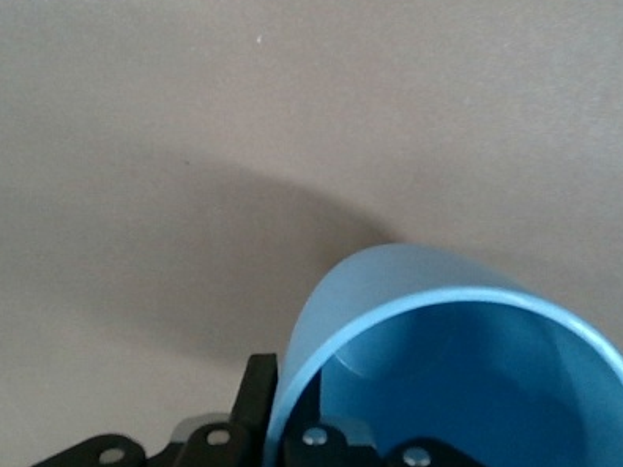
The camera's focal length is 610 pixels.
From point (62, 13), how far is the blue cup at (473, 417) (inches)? 7.7 inches
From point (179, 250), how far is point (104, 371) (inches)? 2.3 inches
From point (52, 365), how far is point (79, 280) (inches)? 1.5 inches
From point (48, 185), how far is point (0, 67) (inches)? 1.8 inches
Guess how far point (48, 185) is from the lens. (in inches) 8.9 inches
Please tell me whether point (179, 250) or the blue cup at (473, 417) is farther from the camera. Point (179, 250)
